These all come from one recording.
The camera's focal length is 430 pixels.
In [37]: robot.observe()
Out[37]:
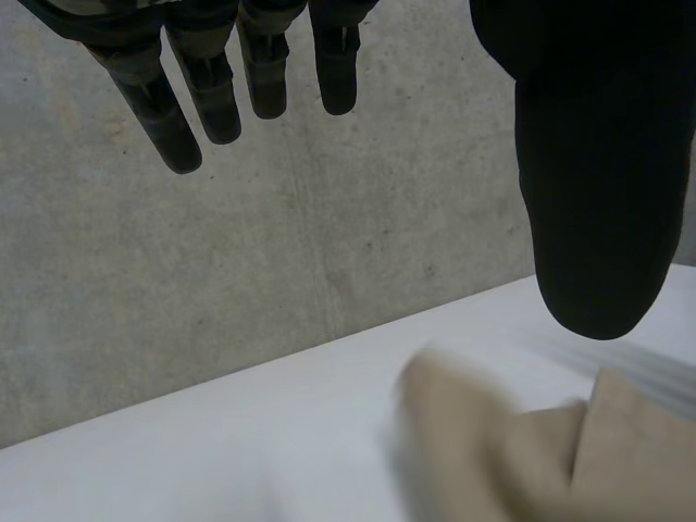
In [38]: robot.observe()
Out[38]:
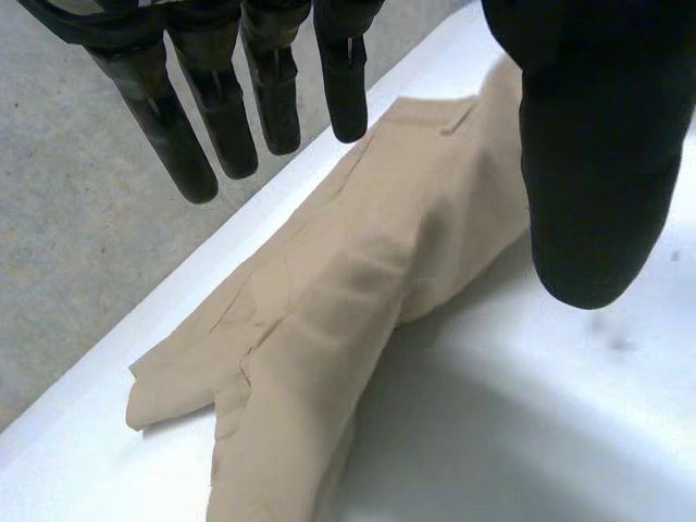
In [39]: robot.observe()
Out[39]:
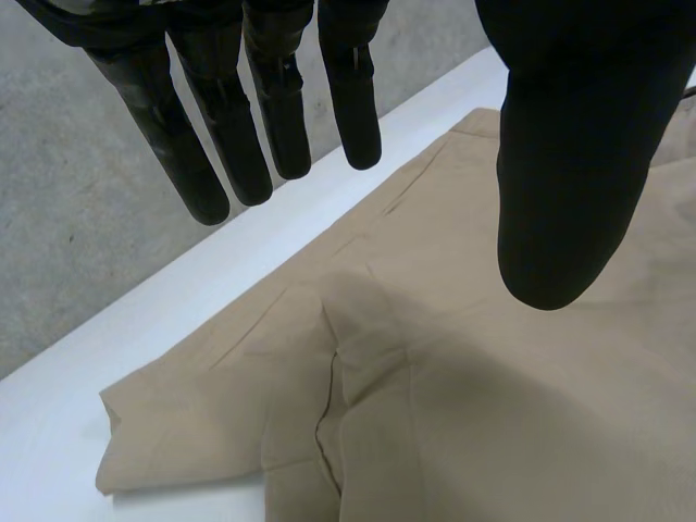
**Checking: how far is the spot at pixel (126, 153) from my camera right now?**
57.0 centimetres.

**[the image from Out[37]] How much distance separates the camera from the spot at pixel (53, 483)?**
50.8 centimetres.

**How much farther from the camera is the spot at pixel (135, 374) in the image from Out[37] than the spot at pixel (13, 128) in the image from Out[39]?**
16.4 centimetres.

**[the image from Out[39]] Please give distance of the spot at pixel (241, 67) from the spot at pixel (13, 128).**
30.2 centimetres.

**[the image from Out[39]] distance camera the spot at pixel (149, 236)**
60.6 centimetres.

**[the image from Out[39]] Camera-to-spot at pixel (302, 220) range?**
54.4 centimetres.

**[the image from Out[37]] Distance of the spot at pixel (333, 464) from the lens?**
45.5 centimetres.

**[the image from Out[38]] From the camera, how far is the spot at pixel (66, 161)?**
63.2 centimetres.

